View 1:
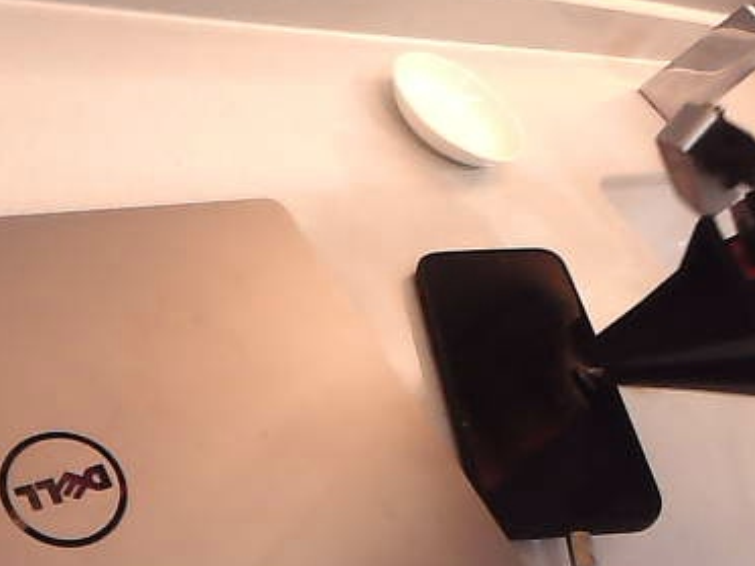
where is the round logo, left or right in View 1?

Left.

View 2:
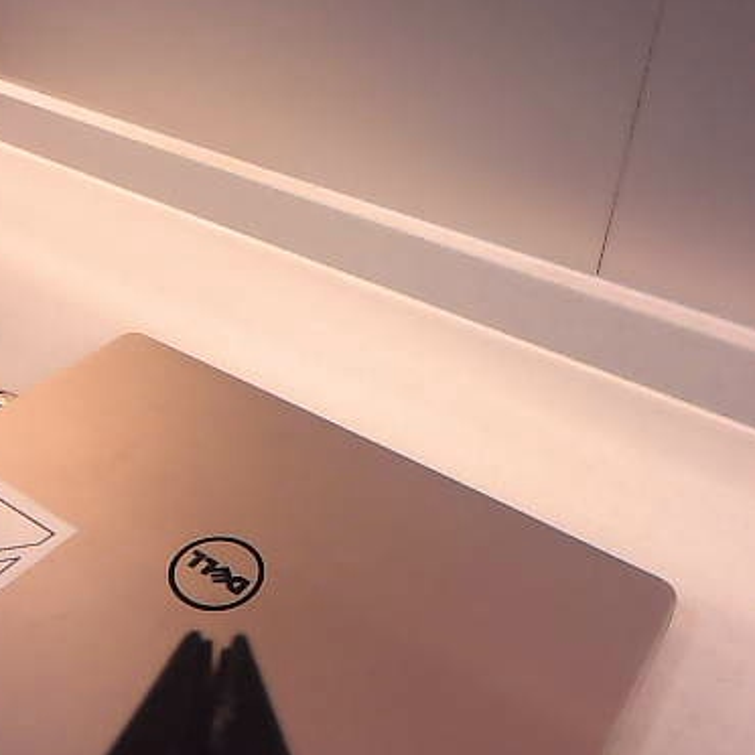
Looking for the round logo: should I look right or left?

Left.

